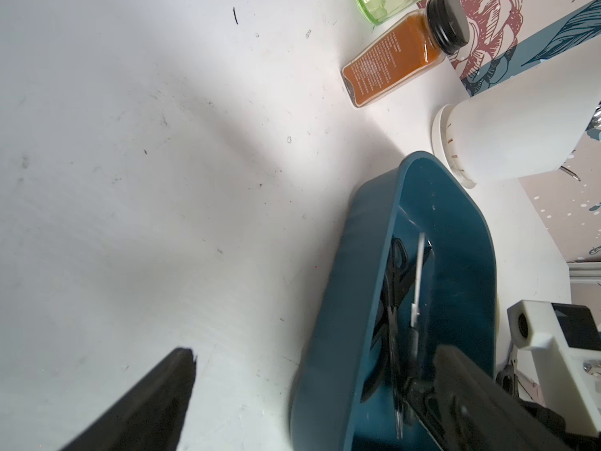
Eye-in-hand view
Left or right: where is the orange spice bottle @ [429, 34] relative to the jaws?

right

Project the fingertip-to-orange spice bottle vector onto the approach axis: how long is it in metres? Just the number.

0.185

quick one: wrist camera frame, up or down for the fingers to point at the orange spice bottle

up

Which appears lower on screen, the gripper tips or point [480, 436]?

point [480, 436]

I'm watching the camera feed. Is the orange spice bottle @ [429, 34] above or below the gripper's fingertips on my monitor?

above

